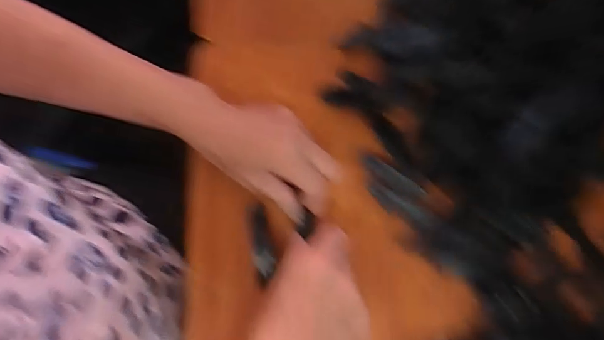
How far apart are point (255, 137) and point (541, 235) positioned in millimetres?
275

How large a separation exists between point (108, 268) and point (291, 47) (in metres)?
0.261

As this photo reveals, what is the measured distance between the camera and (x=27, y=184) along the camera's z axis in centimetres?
28.8

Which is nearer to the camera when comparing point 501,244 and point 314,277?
point 314,277

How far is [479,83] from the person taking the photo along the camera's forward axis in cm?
38.6

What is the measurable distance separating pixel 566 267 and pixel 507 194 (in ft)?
0.289

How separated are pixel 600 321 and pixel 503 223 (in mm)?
117

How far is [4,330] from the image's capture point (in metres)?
0.208

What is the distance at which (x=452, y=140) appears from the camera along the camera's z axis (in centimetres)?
37.9

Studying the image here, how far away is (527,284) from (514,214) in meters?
0.063

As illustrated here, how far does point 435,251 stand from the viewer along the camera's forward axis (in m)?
0.380

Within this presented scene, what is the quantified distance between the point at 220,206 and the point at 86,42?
0.176m

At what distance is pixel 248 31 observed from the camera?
0.419m

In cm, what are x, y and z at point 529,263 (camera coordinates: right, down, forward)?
(20.7, 8.5, 37.2)

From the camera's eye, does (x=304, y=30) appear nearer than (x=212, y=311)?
No

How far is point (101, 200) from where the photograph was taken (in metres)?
0.431

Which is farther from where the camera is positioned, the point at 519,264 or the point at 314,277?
the point at 519,264

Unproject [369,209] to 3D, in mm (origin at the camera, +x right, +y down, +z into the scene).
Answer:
(64, 37, 386)

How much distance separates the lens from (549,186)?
37.4 centimetres

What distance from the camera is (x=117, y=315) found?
312 mm

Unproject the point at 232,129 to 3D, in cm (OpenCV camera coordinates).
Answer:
(-5.7, -3.3, 33.5)
